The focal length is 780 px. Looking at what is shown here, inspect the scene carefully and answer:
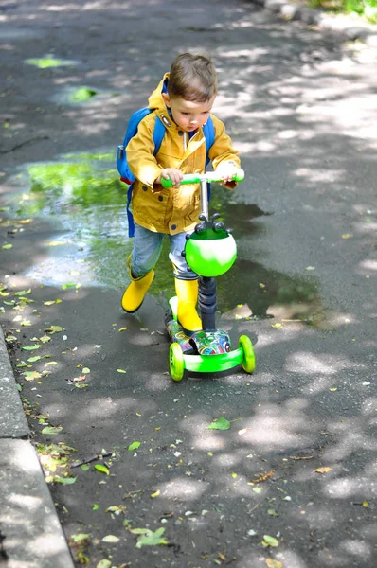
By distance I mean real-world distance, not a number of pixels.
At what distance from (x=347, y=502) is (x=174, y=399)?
110cm

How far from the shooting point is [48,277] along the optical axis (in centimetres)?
536

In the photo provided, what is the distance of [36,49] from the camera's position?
40.5 ft

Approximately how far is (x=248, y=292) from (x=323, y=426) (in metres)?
1.53

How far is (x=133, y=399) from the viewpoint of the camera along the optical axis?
158 inches

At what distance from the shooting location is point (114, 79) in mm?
10398

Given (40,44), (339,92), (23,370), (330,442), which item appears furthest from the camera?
(40,44)

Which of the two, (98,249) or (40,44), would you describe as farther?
(40,44)

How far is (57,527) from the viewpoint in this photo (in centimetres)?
298

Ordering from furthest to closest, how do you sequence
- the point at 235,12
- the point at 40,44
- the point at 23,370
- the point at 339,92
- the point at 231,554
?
the point at 235,12 > the point at 40,44 > the point at 339,92 > the point at 23,370 > the point at 231,554

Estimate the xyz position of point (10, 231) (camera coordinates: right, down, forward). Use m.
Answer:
(-1.39, -0.41, 6.09)

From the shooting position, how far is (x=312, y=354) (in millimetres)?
4395

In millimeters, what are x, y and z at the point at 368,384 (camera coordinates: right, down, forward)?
(948, 530, 4086)

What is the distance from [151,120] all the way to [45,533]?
2101 millimetres

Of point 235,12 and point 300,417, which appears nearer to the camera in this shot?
point 300,417

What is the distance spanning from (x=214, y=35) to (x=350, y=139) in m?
6.03

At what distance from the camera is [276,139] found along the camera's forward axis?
7891mm

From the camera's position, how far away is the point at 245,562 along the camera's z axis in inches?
114

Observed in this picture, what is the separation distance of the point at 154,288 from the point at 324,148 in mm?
3115

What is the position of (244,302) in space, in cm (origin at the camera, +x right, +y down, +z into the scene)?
(36, 12, 498)

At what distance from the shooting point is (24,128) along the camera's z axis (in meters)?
8.54

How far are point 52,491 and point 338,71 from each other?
8.21 m

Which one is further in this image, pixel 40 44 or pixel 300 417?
pixel 40 44
